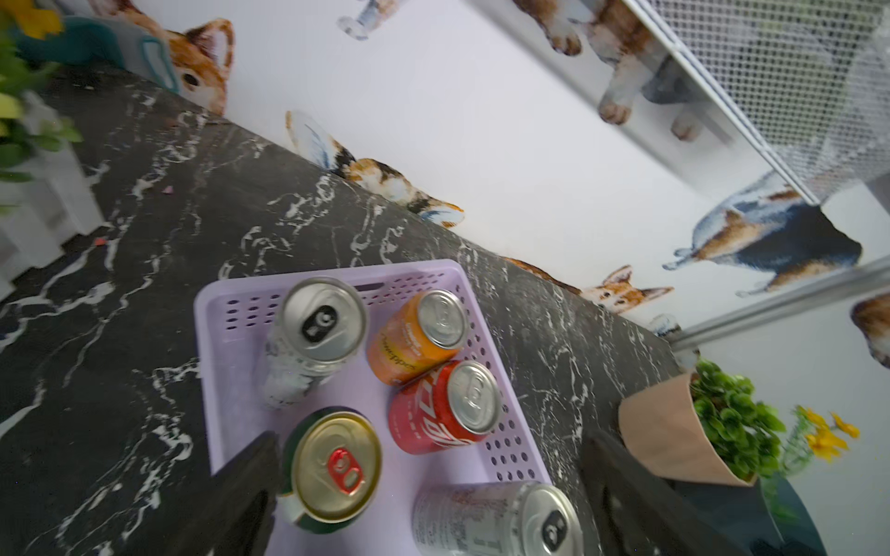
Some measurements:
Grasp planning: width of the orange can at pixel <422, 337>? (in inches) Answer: 2in
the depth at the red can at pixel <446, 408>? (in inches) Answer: 10in
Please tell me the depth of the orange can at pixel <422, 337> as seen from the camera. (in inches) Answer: 10in
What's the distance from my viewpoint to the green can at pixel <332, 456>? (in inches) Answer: 7in
